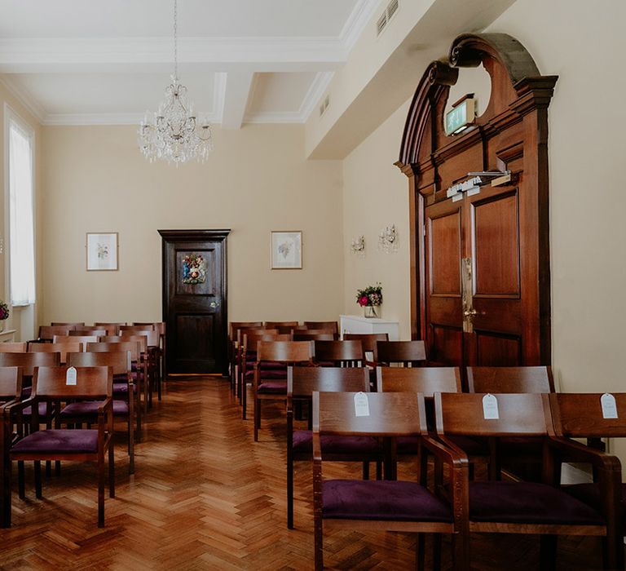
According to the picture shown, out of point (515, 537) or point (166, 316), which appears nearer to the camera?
point (515, 537)

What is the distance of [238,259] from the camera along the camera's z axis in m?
9.99

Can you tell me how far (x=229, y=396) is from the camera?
775 centimetres

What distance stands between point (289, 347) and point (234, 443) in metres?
0.97

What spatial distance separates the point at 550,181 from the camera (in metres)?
3.95

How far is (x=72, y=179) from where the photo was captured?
31.8 ft

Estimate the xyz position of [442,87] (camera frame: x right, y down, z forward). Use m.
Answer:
(1.21, -1.85, 5.49)

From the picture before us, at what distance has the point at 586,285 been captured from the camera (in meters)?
3.60

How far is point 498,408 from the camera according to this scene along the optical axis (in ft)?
8.93

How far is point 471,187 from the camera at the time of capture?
15.9 ft

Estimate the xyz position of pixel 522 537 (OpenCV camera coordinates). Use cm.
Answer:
(114, 138, 321)

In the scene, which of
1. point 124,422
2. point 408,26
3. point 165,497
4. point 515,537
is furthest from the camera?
point 124,422

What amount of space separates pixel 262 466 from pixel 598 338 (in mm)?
2573

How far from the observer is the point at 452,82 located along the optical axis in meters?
5.16

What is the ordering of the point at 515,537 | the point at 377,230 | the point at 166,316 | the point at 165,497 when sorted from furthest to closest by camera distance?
the point at 166,316 > the point at 377,230 > the point at 165,497 > the point at 515,537

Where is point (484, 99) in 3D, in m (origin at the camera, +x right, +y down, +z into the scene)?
(1.39, -1.51, 4.77)

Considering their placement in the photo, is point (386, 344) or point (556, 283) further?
point (386, 344)

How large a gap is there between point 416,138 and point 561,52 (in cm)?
229

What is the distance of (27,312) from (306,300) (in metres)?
4.39

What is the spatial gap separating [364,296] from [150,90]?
14.2 ft

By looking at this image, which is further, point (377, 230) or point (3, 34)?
point (377, 230)

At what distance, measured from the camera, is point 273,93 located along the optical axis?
28.9ft

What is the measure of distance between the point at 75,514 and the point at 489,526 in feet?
8.24
